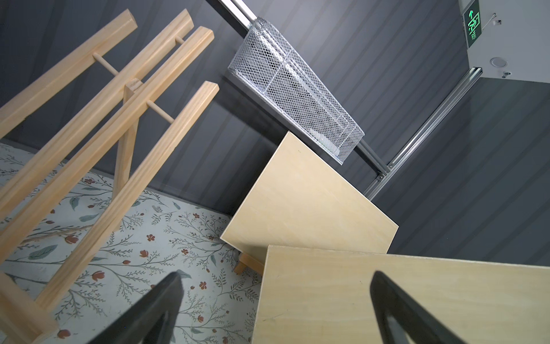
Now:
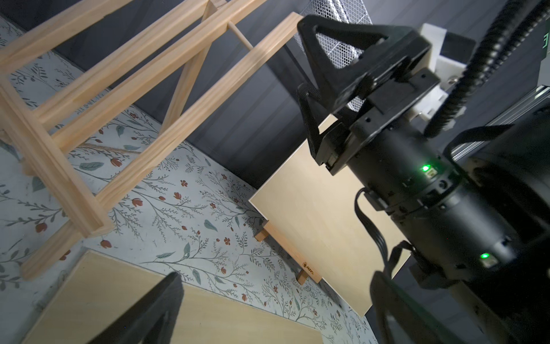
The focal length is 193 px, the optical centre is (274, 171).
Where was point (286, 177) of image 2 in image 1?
[253, 206]
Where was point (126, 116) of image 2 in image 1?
[81, 184]
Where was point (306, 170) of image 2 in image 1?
[272, 194]
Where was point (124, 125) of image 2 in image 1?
[79, 195]
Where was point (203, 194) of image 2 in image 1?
[173, 243]
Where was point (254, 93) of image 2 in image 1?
[211, 130]
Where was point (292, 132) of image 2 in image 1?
[258, 153]
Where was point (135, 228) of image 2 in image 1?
[96, 305]
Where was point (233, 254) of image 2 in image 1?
[211, 298]
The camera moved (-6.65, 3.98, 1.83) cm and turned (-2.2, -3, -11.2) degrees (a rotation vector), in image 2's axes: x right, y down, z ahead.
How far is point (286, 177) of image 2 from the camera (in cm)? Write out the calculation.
Match in image 1: (253, 206)
Lens distortion: small
Without the rotation = (253, 206) rotated by (2.2, 3, 11.2) degrees = (258, 195)
Parallax in x = 258 - 286 = -28 px
Pixels from centre = 258 - 274 = -16 px
Depth = (focal length * move right - pixels from centre * move ahead) / parallax = (193 * (-6.65) - (-16) * 1.83) / (-28) = (-1283.45 - (-29.28)) / (-28) = -1254.17 / (-28) = 44.8 cm
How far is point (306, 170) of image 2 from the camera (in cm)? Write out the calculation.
Match in image 1: (272, 194)
Lens distortion: small
Without the rotation = (272, 194) rotated by (2.2, 3, 11.2) degrees = (278, 187)
Parallax in x = 278 - 306 = -28 px
Pixels from centre = 278 - 274 = 4 px
Depth = (focal length * move right - pixels from centre * move ahead) / parallax = (193 * (-6.65) - 4 * 1.83) / (-28) = (-1283.45 - 7.32) / (-28) = -1290.77 / (-28) = 46.1 cm
